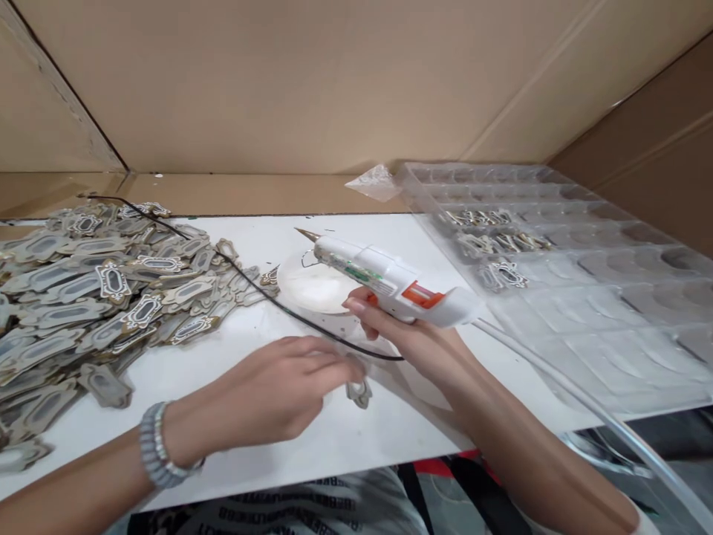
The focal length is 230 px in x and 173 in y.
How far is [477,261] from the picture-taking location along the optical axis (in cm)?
38.9

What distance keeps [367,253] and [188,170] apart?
1.594 feet

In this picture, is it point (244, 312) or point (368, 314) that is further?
point (244, 312)

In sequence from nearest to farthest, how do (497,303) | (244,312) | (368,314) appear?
(368,314)
(244,312)
(497,303)

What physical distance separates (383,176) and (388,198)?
76 millimetres

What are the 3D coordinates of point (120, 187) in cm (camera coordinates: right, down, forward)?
(-42.2, -19.4, 32.8)

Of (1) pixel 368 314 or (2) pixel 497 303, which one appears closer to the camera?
(1) pixel 368 314

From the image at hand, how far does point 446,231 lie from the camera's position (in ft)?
1.423

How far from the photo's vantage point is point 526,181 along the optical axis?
607 millimetres

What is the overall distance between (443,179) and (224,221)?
46.5 centimetres

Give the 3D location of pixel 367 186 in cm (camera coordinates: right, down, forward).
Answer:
(1.6, -22.3, 50.2)

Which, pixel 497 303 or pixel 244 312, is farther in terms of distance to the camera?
pixel 497 303

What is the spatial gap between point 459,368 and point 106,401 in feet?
0.954

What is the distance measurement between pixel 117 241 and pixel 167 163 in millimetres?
316

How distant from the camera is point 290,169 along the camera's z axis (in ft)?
1.522

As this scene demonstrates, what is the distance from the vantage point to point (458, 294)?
0.144 metres

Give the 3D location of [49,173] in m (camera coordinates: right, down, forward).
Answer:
(-0.535, -0.222, 0.289)

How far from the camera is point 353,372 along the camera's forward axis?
0.604 feet

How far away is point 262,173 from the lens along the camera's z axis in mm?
448

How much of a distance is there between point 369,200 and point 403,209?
6.9 cm

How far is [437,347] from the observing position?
176 millimetres

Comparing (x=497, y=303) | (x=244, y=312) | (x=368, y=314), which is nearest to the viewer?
(x=368, y=314)

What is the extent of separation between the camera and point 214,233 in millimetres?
319
